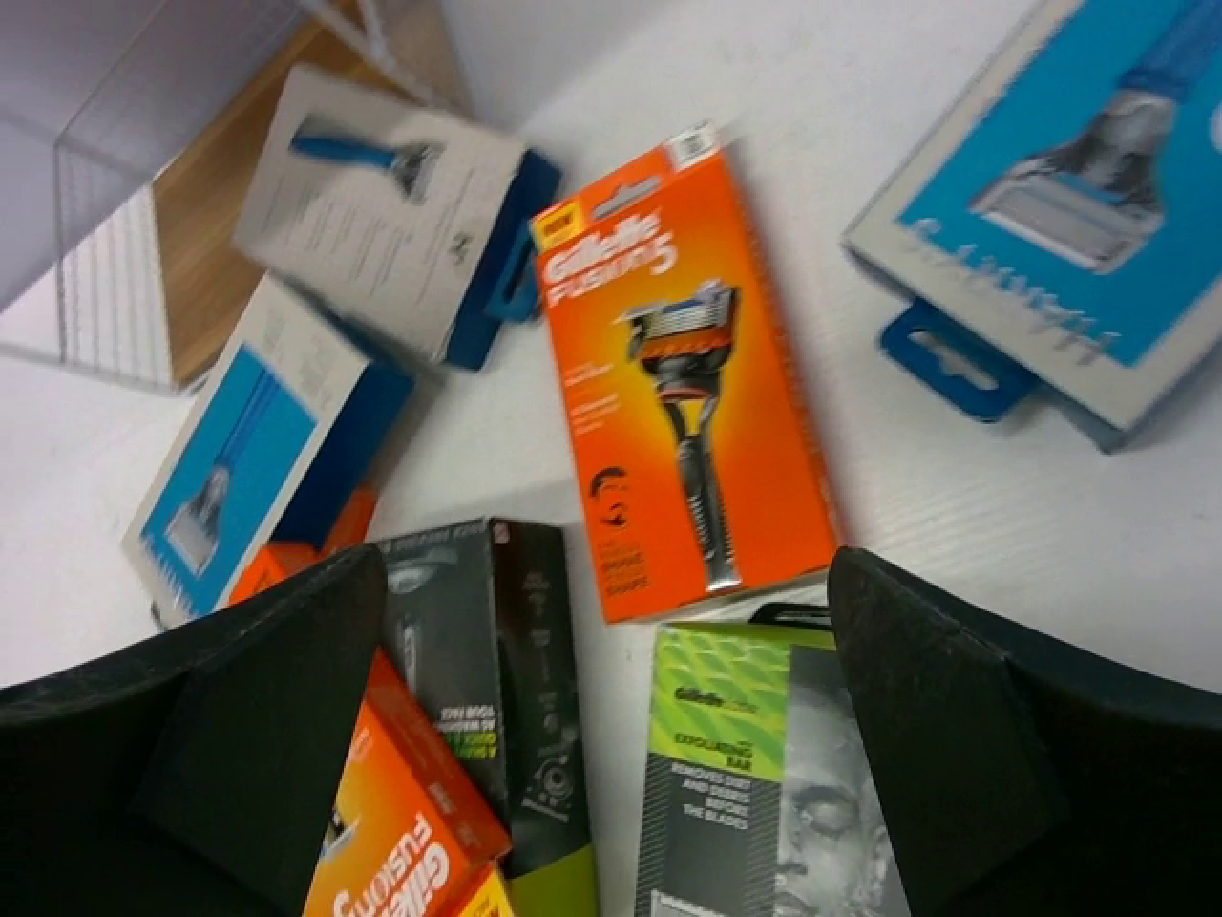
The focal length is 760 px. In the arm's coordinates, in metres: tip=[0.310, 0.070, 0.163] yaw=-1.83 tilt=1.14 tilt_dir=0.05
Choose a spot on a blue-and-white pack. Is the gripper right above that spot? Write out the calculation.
Blue-and-white pack: at (1051, 228)
Spot straight below the gripper: (813, 571)
Gap right in the image ≈ 0.084 m
Gap up in the image ≈ 0.105 m
Image right, in the arm's axes = (cos(yaw), sin(yaw)) = (cos(-1.83), sin(-1.83)) = (-0.256, -0.967)
Image up, in the arm's axes = (-sin(yaw), cos(yaw)) = (0.967, -0.256)
Move = gap right × image right + gap up × image up = 0.084 × (-0.256, -0.967) + 0.105 × (0.967, -0.256) = (0.080, -0.108) m
Goal = tip + move = (0.310, 0.070) + (0.080, -0.108) = (0.390, -0.038) m
Length of the move = √(0.080² + (-0.108)²) = 0.134 m
Lined up (within 0.02 m)? 0.134 ≥ 0.02, so no
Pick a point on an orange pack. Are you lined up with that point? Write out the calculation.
Orange pack: at (707, 501)
Spot straight below the gripper: (813, 571)
Gap right in the image ≈ -0.039 m
Gap up in the image ≈ 0.027 m
Image right, in the arm's axes = (cos(yaw), sin(yaw)) = (cos(-1.83), sin(-1.83)) = (-0.256, -0.967)
Image up, in the arm's axes = (-sin(yaw), cos(yaw)) = (0.967, -0.256)
Move = gap right × image right + gap up × image up = -0.039 × (-0.256, -0.967) + 0.027 × (0.967, -0.256) = (0.036, 0.031) m
Goal = tip + move = (0.310, 0.070) + (0.036, 0.031) = (0.346, 0.101) m
Length of the move = √(0.036² + 0.031²) = 0.048 m
Lined up (within 0.02 m)? 0.048 ≥ 0.02, so no
